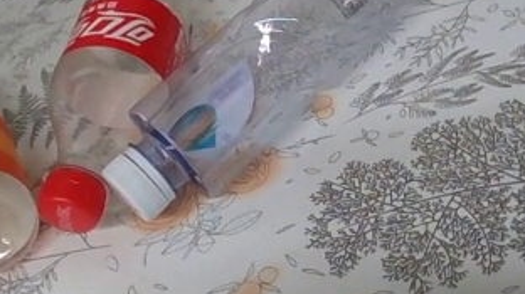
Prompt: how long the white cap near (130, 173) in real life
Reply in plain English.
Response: I'd say 3.0 centimeters.

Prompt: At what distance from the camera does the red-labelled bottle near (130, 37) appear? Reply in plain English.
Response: It's 33.1 centimeters away.

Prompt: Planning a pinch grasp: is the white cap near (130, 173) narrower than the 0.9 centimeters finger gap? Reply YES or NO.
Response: NO

